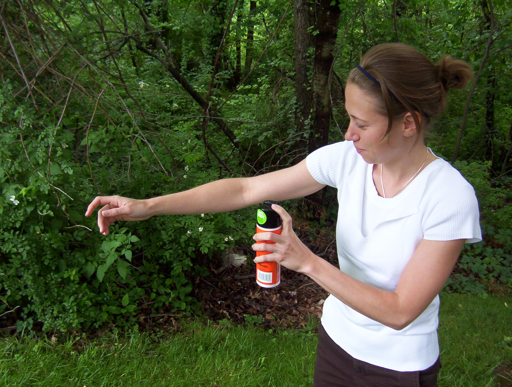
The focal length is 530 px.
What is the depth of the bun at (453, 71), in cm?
122.0
